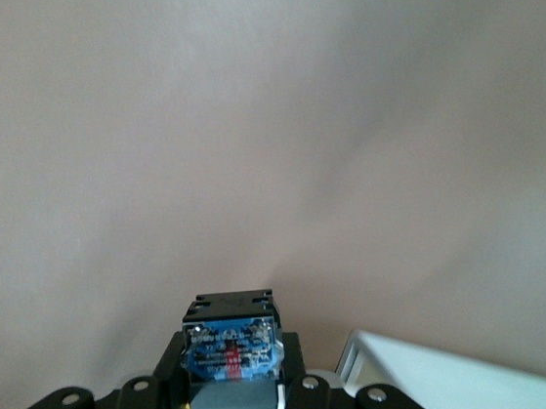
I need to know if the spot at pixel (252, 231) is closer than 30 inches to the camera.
yes
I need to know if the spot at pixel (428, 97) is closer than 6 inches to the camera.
no
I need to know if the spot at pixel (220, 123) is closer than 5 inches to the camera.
no
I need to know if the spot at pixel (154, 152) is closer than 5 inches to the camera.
no
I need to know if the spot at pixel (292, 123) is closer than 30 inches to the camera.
yes
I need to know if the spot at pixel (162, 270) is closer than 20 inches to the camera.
yes
